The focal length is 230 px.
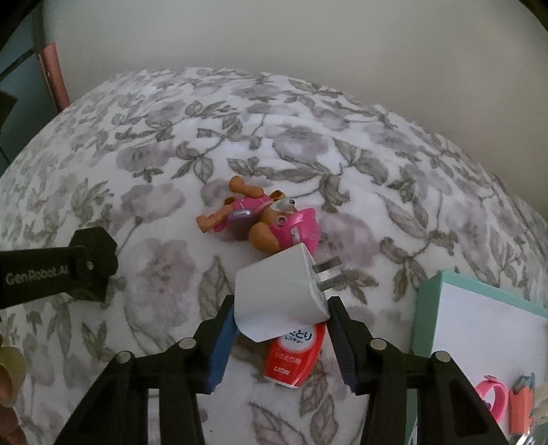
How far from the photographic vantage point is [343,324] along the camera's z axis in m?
0.082

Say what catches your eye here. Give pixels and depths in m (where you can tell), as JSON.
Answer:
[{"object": "white plug adapter", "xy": [276, 295], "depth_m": 0.096}, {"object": "pale wall", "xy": [313, 37]}, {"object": "pink band", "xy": [499, 393]}]

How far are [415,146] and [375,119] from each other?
6.7cm

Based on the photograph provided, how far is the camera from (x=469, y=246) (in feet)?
0.531

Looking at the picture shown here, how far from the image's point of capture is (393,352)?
59mm

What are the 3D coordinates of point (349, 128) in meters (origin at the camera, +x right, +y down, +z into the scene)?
(0.091, -0.117, 0.250)

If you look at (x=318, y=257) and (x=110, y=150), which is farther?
(x=110, y=150)

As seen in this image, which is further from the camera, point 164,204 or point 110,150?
point 110,150

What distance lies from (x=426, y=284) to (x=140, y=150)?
0.288 meters

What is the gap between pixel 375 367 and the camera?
57mm

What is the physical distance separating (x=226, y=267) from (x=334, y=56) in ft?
1.250

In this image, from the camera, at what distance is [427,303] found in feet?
0.381

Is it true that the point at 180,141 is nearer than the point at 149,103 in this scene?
Yes

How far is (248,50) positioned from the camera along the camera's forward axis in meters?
0.355

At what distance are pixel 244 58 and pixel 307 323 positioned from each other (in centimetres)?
47.5

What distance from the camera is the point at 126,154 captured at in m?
0.204

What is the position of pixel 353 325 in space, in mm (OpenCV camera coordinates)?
(32, 41, 80)

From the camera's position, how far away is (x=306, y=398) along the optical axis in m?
0.101
